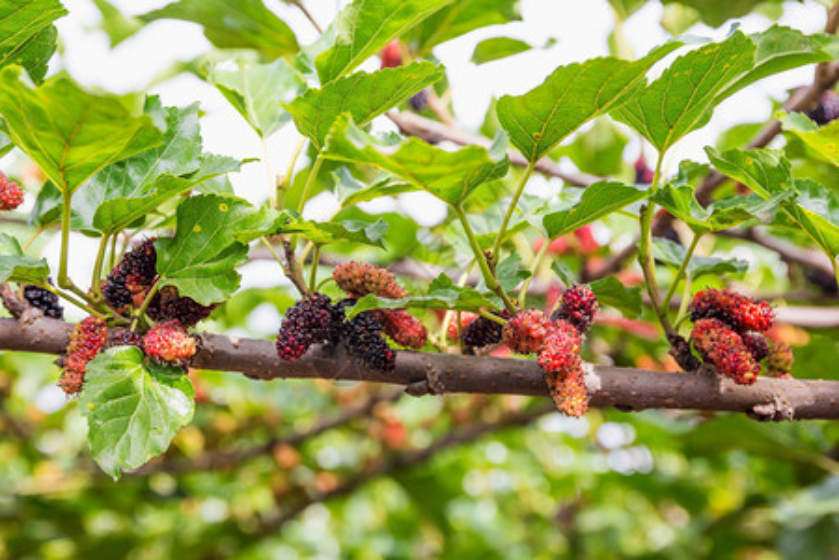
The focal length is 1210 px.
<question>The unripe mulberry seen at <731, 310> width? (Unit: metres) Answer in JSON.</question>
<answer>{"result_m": 0.011}</answer>
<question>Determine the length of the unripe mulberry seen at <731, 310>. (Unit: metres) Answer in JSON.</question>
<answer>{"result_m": 0.027}</answer>
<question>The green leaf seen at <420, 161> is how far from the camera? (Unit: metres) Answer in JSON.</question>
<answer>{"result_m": 0.323}</answer>
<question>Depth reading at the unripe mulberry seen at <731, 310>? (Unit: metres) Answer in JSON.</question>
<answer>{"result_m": 0.396}</answer>
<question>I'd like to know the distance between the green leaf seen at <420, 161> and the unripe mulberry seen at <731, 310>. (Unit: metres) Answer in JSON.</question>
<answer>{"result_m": 0.132}</answer>
